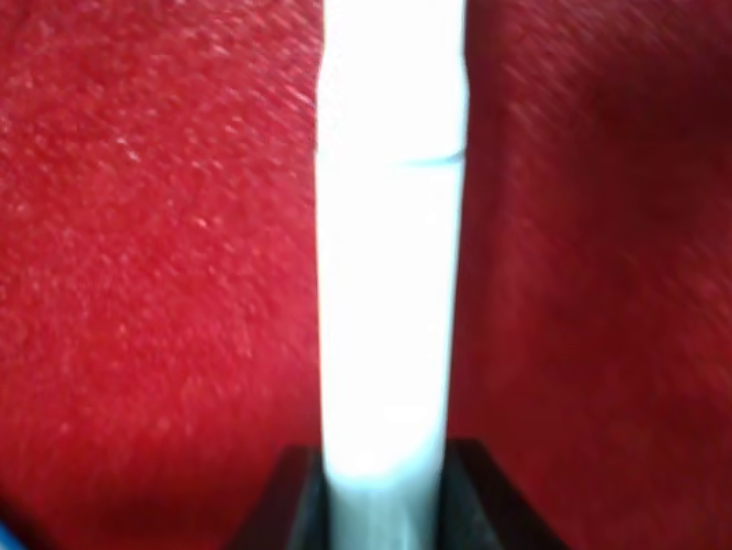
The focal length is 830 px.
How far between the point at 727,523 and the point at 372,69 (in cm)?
12.9

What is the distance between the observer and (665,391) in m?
0.153

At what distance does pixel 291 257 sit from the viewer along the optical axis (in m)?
0.134

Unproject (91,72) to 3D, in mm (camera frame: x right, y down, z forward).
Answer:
(-39, -29, 118)

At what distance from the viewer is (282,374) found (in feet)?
0.470

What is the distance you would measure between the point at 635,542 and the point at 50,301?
0.121 meters

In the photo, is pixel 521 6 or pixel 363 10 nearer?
pixel 363 10

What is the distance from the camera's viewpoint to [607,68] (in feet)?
0.413

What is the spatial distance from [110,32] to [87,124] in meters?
0.014

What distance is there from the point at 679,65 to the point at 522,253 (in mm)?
36

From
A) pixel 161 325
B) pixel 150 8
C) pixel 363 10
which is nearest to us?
pixel 363 10

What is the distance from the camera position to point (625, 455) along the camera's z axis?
0.158 meters

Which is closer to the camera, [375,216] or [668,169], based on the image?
[375,216]

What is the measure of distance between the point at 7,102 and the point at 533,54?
0.076m

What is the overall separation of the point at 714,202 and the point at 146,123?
9.0 cm

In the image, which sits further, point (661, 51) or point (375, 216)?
point (661, 51)

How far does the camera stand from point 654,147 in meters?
0.132

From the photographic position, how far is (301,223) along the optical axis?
13.2 cm

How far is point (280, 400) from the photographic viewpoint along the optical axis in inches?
5.73

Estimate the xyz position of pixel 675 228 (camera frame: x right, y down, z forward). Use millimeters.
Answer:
(50, -7, 139)

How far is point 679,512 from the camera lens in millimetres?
166

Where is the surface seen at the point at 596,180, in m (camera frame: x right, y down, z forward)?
(0.036, -0.015, 0.133)

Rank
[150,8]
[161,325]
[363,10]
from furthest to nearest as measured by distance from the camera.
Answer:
[161,325], [150,8], [363,10]
